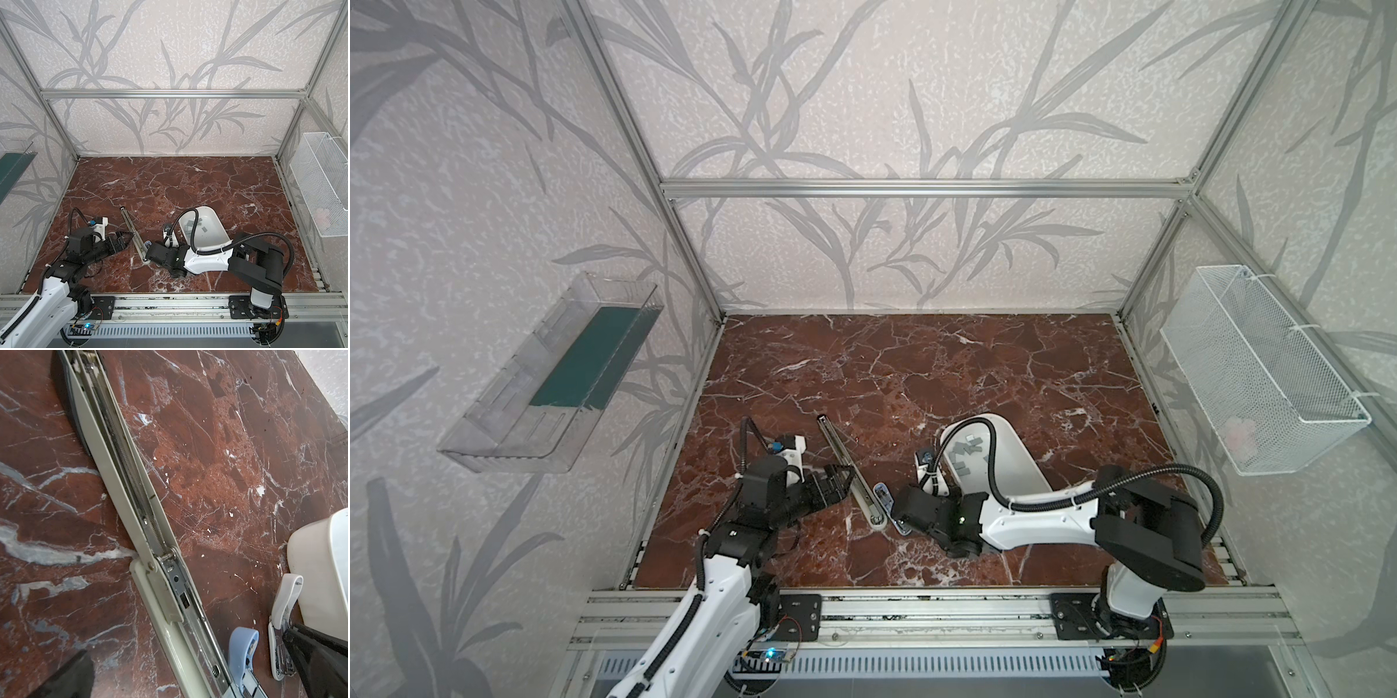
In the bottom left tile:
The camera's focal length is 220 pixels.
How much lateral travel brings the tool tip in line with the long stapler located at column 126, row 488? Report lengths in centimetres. 4.6 cm left to line up with the long stapler located at column 126, row 488.
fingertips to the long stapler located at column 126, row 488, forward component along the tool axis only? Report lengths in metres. About 0.077 m along the axis.
